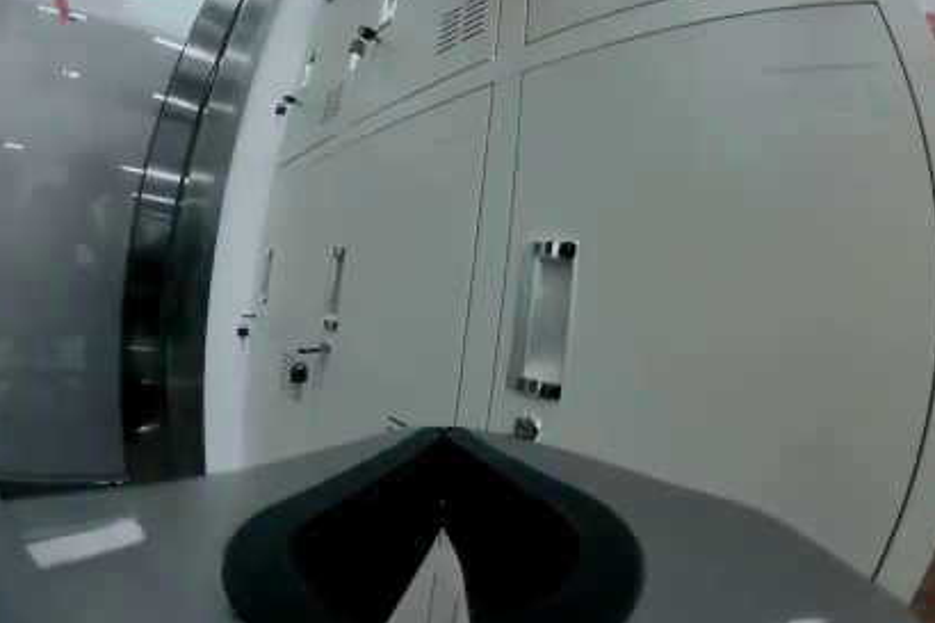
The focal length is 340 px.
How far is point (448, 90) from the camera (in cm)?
32.0
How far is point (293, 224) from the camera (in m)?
0.542
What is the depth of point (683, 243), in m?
0.169
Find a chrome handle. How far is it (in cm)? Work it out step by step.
Pixel: (555, 259)
Endpoints: (536, 396), (554, 239)
Size in pixels = sqrt((554 - 536)^2 + (396 - 239)^2) = 158 px
Real size: about 10.5 cm
Distance from the camera = focal length * real size / size in pixels = 340 * 10.5 / 158 = 22.6 cm
